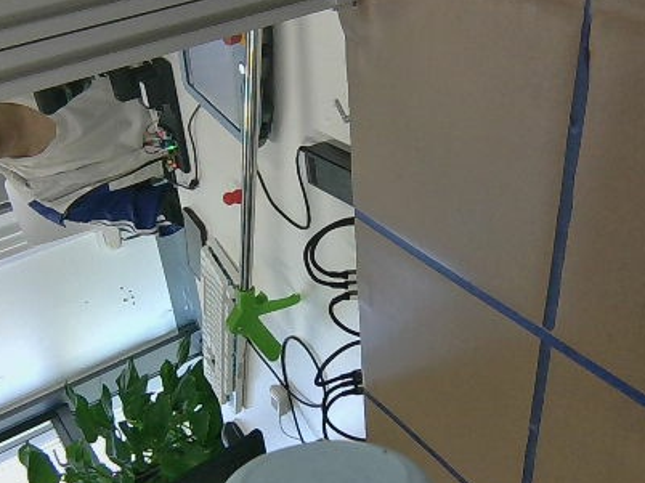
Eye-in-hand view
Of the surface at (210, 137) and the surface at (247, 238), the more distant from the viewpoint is the surface at (210, 137).
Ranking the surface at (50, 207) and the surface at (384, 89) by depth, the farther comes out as the surface at (50, 207).
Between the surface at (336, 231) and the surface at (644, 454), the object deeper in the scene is the surface at (336, 231).
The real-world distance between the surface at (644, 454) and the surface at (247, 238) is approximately 58.0 cm.
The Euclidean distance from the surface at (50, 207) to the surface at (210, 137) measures 63.6 cm.
